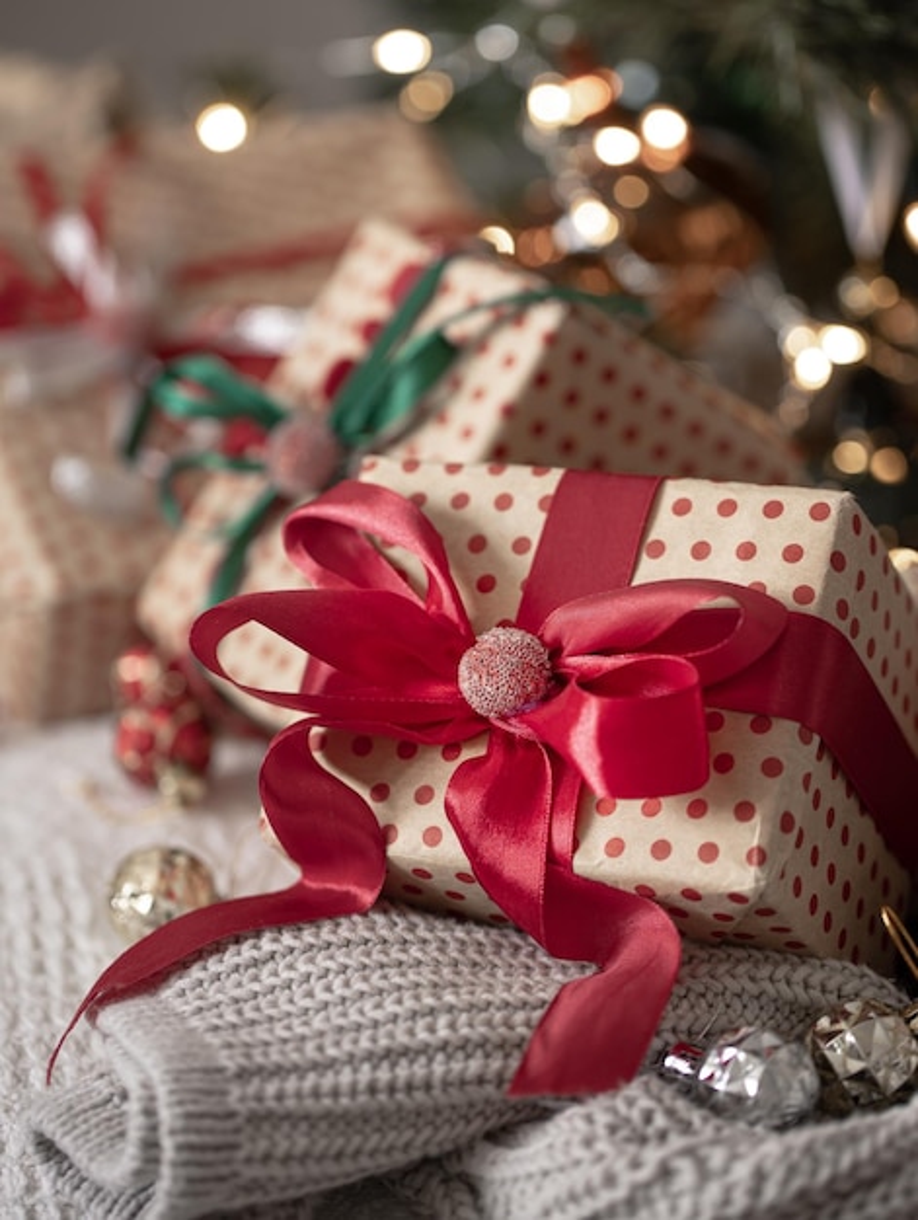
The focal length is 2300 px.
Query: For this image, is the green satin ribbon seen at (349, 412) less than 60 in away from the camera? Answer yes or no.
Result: Yes.
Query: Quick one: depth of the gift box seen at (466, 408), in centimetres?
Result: 70.7
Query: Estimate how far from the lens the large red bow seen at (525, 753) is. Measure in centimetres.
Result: 58.2
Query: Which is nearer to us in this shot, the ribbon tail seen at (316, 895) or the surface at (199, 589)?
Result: ribbon tail seen at (316, 895)
